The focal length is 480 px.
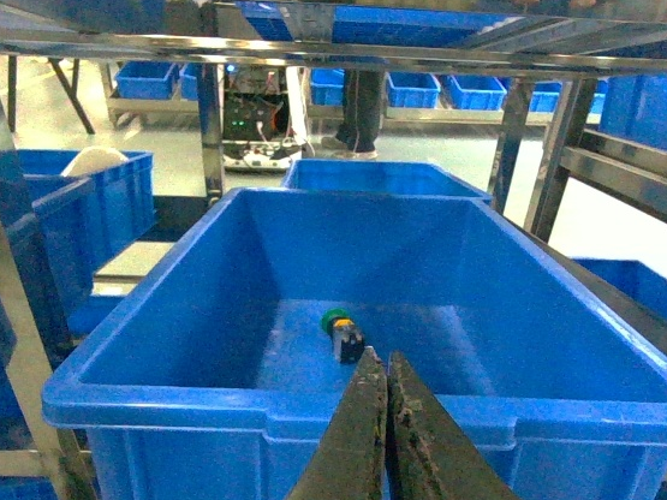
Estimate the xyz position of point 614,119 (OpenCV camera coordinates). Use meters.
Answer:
(0.636, -0.296, 1.079)

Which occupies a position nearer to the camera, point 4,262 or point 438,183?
point 4,262

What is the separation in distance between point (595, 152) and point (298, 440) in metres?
0.985

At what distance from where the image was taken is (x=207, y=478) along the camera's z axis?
25.6 cm

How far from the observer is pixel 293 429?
22.5cm

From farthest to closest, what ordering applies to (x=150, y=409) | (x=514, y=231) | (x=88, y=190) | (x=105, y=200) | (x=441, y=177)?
(x=441, y=177)
(x=105, y=200)
(x=88, y=190)
(x=514, y=231)
(x=150, y=409)

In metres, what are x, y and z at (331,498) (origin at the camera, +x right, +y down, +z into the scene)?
(0.000, 0.032, 0.061)

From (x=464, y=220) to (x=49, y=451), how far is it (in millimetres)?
569

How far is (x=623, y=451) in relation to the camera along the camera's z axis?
24.9cm

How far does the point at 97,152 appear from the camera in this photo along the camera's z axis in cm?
100.8

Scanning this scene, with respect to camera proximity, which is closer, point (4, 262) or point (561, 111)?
point (4, 262)

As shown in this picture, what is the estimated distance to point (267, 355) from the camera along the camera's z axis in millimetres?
591

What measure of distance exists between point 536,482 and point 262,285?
52.1 centimetres

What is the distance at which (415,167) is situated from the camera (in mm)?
1128

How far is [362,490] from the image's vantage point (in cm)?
6.2

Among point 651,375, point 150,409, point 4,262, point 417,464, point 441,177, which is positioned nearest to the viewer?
point 417,464

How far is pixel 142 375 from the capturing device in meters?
0.325

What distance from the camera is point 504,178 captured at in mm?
1096

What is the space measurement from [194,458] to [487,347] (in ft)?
1.364

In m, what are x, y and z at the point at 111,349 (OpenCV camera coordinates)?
(-0.133, 0.059, 0.285)

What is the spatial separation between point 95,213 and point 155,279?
52.9 centimetres

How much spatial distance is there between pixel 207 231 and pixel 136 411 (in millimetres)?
289

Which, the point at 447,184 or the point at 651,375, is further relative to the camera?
the point at 447,184
